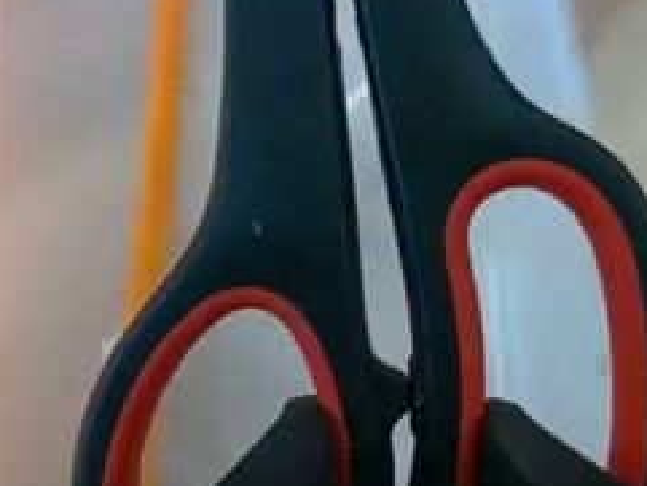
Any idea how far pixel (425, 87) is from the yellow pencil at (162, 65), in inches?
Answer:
approx. 4.8 in
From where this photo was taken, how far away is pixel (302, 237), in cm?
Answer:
approx. 9.9 cm
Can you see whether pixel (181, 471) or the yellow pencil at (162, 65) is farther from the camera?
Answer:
the yellow pencil at (162, 65)
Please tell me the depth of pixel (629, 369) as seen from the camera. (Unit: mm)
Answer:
approx. 106 mm
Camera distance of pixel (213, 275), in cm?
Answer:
approx. 10.0 cm
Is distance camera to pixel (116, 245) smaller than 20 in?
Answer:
yep
